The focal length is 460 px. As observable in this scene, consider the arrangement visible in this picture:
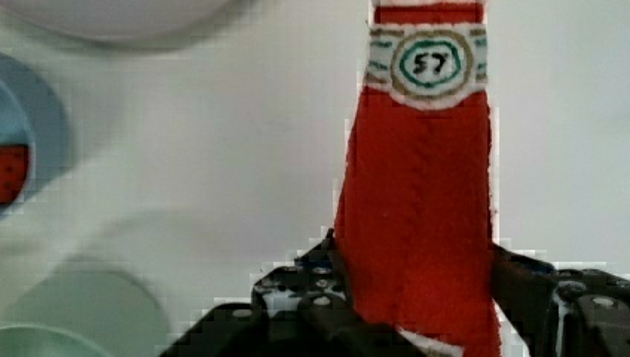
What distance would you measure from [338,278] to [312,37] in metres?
0.220

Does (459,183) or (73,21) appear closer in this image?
(459,183)

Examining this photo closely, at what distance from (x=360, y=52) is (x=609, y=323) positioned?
0.243m

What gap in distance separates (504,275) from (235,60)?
228 millimetres

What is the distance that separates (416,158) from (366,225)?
2.5cm

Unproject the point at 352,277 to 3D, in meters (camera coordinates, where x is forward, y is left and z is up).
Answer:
(0.136, -0.009, -0.031)

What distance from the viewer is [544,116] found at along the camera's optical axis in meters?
0.297

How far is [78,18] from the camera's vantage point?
0.308 meters

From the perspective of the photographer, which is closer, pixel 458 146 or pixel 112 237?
pixel 458 146

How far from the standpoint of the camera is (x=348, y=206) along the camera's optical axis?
0.460 ft

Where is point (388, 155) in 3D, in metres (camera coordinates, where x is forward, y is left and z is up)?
(0.139, -0.020, 0.006)

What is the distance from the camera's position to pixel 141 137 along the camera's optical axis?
0.306 m

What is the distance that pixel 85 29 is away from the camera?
0.306m

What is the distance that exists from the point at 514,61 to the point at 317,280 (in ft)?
0.814

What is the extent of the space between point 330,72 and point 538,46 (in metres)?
0.140

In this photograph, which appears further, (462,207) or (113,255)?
(113,255)

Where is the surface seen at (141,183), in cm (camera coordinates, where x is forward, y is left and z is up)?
(30.1, 11.8, -0.6)

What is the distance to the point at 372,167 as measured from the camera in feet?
0.459

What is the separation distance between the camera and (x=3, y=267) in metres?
0.310

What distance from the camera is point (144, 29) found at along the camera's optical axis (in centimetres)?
30.7

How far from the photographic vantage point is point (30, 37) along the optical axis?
0.320m
